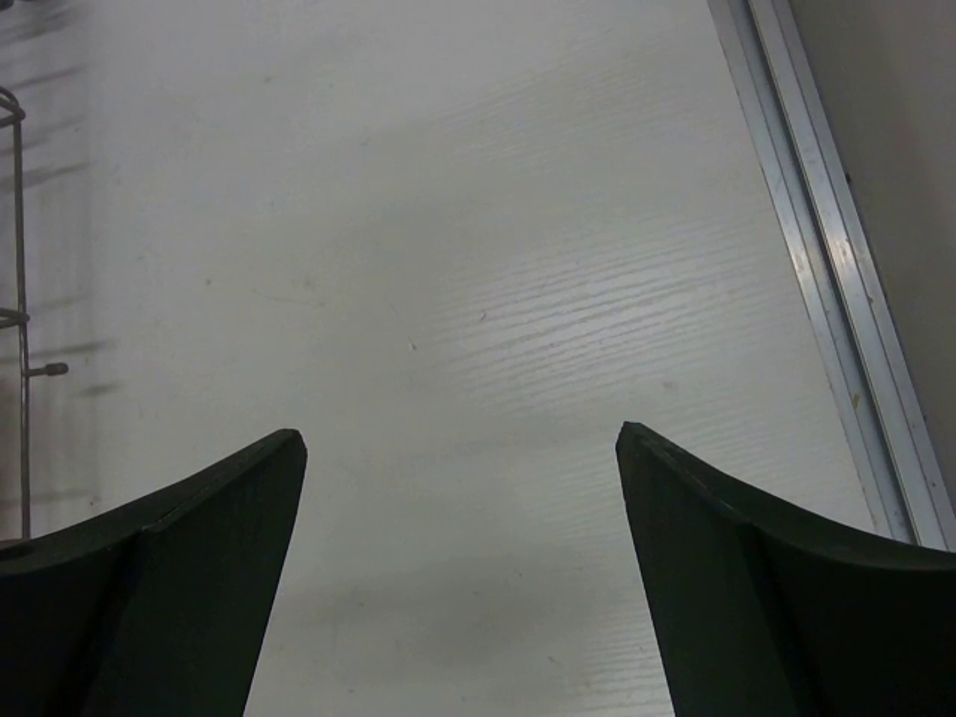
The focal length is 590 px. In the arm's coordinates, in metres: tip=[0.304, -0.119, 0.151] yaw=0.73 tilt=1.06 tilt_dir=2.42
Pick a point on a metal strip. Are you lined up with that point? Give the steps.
Metal strip: pixel (871, 384)
Going straight down, the gripper lands at: (531, 449)
Error right in the image: about 0.154 m
Error up in the image: about 0.027 m
Image right, in the arm's axes = (cos(yaw), sin(yaw)) = (cos(0.73), sin(0.73)) = (0.745, 0.667)
Image up, in the arm's axes = (-sin(yaw), cos(yaw)) = (-0.667, 0.745)
Move = error right * image right + error up * image up = 0.154 * (0.745, 0.667) + 0.027 * (-0.667, 0.745) = (0.097, 0.123) m
Goal = tip + move = (0.304, -0.119) + (0.097, 0.123) = (0.401, 0.004) m
Distance to move = sqrt(0.097^2 + 0.123^2) = 0.157 m
Lined up (within 0.02 m)? 0.157 >= 0.02, so no
